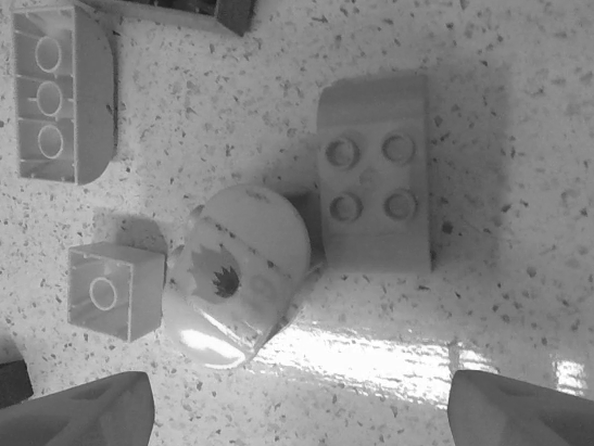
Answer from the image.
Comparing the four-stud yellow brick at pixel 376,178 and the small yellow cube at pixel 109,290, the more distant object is the small yellow cube.
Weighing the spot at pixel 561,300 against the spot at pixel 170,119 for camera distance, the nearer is the spot at pixel 561,300.
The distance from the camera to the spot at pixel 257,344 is 13 centimetres.
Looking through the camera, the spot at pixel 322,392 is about 16 centimetres away.
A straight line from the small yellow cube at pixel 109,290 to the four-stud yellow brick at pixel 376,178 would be 11 centimetres long.
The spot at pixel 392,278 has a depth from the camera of 14 centimetres.
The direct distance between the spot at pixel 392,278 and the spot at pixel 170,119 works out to 10 centimetres.
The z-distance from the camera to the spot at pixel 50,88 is 16 centimetres.
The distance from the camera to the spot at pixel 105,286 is 16 centimetres.
